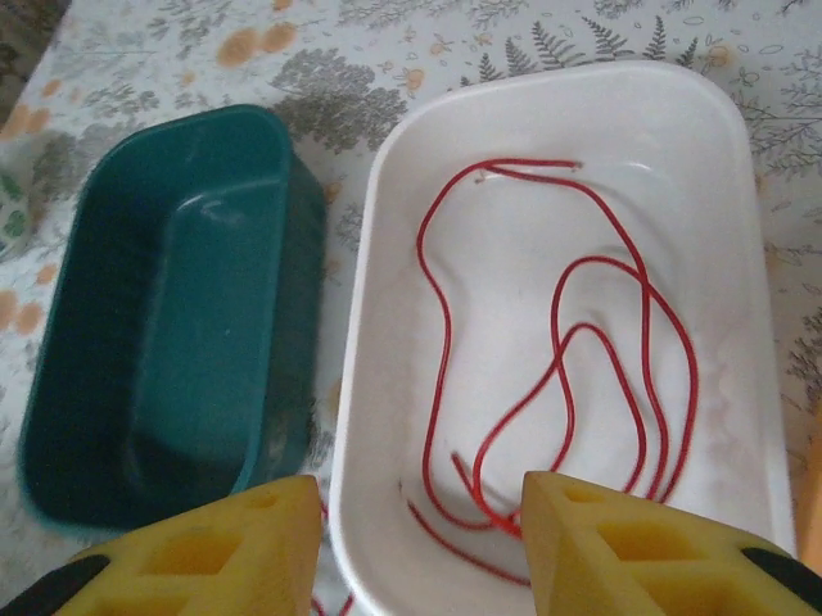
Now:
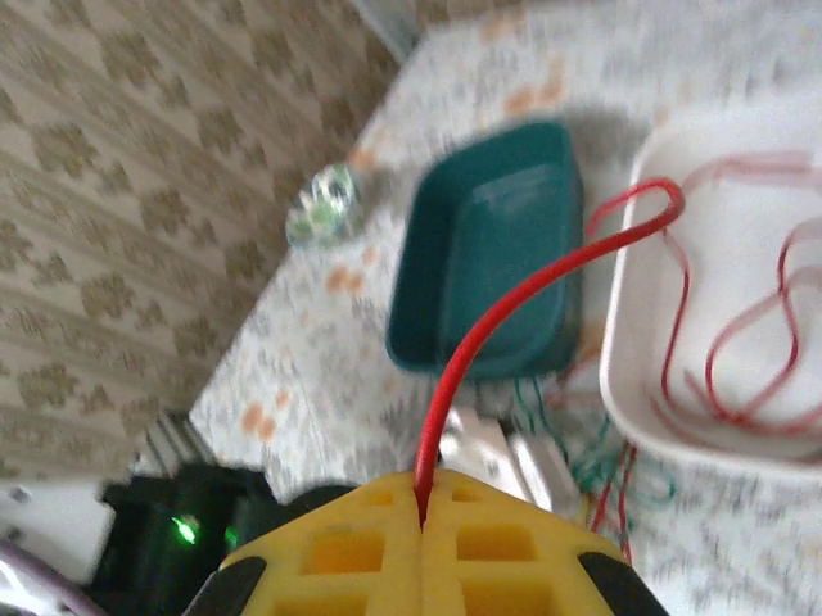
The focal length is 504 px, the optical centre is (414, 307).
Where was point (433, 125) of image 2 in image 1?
[126, 75]
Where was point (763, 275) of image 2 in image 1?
[539, 314]
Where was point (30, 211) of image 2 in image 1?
out of view
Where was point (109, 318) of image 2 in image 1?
out of view
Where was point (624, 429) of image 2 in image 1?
[368, 610]
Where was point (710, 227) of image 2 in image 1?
[474, 245]
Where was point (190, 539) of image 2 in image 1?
out of view
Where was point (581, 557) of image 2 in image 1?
on the gripper
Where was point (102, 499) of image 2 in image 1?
out of view
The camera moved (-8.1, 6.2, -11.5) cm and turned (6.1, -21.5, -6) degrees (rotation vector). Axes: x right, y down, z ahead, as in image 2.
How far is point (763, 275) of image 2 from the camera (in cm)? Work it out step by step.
In image 1: (539, 314)
Lens distortion: small
Corrected for the turn = (539, 314) rotated by (-6.1, 21.5, 6) degrees = (770, 402)
Shift in y = 402 - 275 = 127 px
Pixels from centre = 402 - 307 = 95 px
Depth = (focal length * move down - pixels from centre * move ahead) / shift = (504 * 6.2 - 95 * (-11.5)) / 127 = (3124.8 - (-1092.5)) / 127 = 4217.3 / 127 = 33.2 cm
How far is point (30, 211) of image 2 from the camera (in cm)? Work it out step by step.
In image 1: out of view, so can't triangulate
Estimated depth: about 60.3 cm
